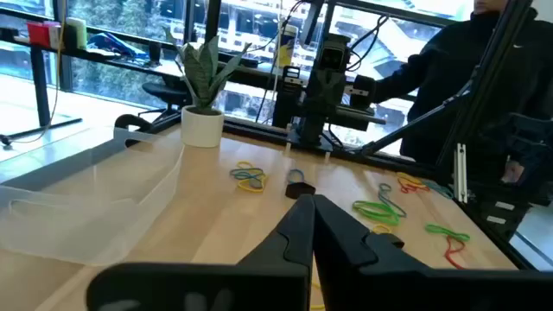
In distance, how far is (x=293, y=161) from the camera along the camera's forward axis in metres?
0.661

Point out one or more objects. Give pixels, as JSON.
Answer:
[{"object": "person", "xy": [466, 78]}]

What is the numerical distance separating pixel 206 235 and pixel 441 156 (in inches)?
25.87

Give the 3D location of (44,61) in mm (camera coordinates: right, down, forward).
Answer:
(-1936, -803, 2285)

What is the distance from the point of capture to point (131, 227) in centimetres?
29.5

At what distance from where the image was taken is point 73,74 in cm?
283.5

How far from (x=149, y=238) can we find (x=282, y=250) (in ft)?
1.051

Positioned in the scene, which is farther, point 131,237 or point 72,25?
point 72,25

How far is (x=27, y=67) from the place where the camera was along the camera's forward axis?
2.748 metres

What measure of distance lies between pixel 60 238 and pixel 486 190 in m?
0.888

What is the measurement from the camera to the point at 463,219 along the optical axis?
553 millimetres

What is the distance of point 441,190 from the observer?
2.245ft

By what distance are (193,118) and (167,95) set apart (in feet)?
6.331

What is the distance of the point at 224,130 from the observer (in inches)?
30.64

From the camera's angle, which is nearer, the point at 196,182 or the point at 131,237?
the point at 131,237

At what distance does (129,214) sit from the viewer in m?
0.280

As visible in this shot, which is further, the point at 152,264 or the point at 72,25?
the point at 72,25

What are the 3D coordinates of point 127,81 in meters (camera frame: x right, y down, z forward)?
(-1.530, -0.780, 2.803)
